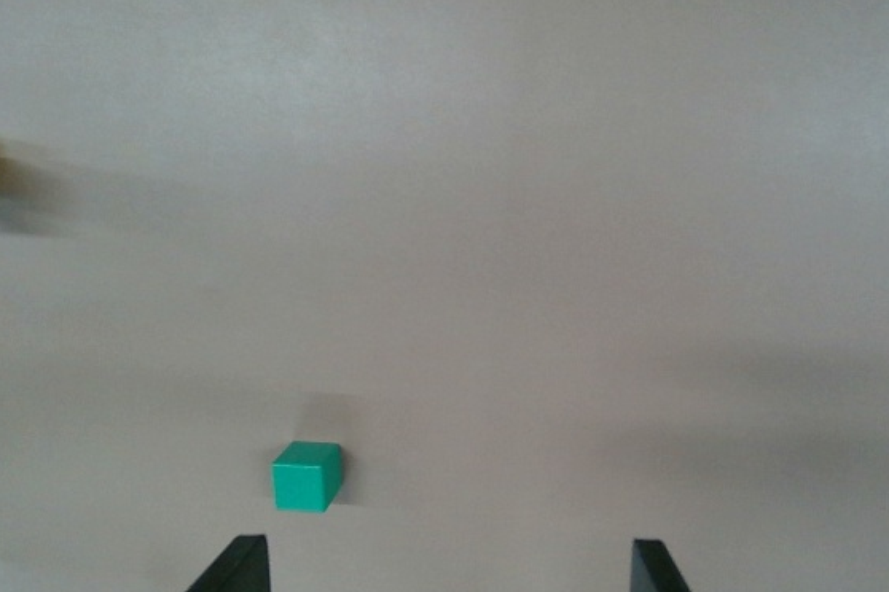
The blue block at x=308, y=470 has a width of 6.4 centimetres.
